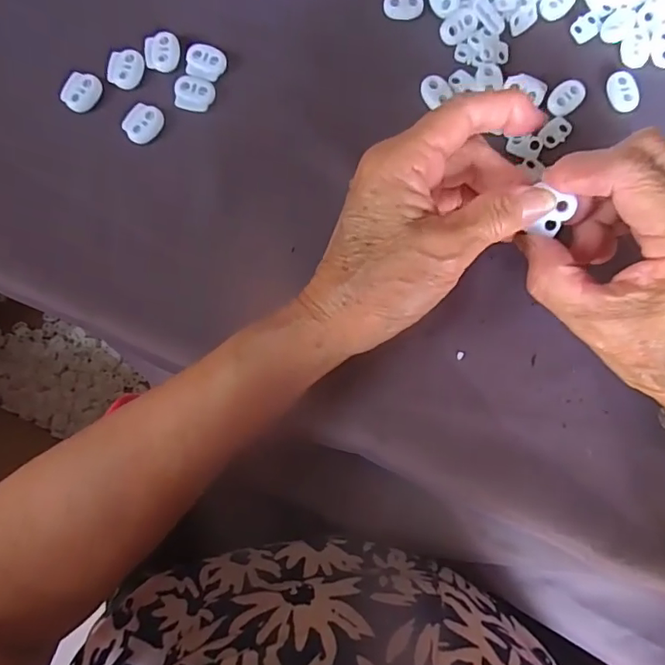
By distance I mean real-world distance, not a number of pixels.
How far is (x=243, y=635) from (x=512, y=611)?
171mm

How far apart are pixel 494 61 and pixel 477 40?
0.02m

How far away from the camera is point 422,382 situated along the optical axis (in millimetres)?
282

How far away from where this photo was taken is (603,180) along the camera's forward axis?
0.21 meters

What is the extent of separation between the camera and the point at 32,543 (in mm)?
231

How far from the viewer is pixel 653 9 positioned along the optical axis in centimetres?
30.7

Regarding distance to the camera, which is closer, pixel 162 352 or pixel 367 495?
pixel 162 352

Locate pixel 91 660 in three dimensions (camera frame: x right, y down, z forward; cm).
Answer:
(-14.6, 19.9, 32.6)

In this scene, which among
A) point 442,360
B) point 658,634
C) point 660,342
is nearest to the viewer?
point 660,342

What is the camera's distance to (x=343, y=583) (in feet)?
0.99

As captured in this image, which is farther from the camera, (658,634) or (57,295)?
(658,634)

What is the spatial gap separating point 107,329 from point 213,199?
9.1 cm

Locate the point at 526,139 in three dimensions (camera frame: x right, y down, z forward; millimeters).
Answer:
(107, -106, 298)

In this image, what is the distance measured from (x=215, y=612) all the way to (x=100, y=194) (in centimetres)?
24.3

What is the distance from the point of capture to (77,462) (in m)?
0.24

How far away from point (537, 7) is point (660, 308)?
19.9cm

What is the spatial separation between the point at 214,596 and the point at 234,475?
0.227 feet

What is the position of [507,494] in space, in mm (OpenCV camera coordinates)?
(90, 84, 277)

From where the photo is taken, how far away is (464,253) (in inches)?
9.01

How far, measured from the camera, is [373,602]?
288 millimetres

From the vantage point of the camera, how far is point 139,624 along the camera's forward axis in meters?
0.31

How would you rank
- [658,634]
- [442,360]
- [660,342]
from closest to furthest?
[660,342] → [442,360] → [658,634]

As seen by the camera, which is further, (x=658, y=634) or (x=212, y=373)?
(x=658, y=634)
